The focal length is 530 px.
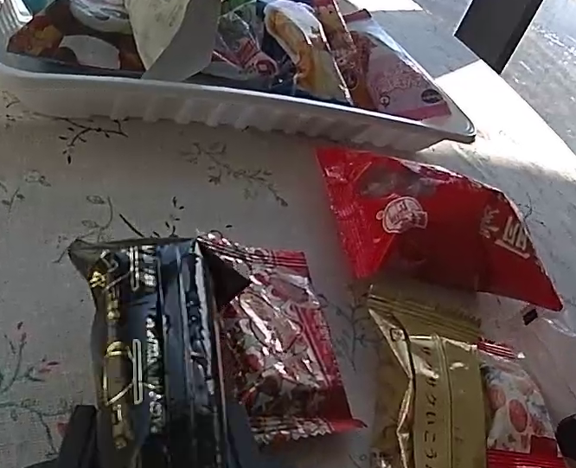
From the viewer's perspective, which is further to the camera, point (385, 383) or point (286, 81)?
point (286, 81)

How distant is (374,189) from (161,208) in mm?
85

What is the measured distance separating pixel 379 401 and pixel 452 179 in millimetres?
96

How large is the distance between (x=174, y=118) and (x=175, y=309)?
0.146 m

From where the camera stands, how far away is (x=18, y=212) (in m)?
0.168

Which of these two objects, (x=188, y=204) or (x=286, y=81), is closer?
(x=188, y=204)

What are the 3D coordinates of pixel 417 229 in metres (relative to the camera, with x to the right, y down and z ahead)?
(0.050, -0.002, 0.200)

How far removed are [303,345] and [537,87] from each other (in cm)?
115.3

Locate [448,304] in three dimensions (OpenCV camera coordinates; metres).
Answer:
(0.073, 0.030, 0.230)

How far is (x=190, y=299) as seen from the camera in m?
0.113

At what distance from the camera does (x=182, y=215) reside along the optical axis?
0.200 metres

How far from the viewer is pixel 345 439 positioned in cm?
16.1

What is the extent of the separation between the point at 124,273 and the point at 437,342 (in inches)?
4.51

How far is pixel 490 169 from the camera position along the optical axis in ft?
1.193

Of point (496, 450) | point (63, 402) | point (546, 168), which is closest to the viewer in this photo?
point (63, 402)

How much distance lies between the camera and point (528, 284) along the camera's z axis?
0.736 ft

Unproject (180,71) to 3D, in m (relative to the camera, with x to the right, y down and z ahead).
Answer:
(-0.044, -0.072, 0.223)

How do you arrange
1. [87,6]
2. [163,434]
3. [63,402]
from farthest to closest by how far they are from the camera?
[87,6] → [63,402] → [163,434]

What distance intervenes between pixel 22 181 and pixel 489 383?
0.621 ft

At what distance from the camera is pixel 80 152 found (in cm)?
20.2

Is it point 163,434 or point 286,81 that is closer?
point 163,434

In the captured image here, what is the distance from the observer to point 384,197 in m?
0.209

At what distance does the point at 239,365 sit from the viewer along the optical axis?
0.145 metres
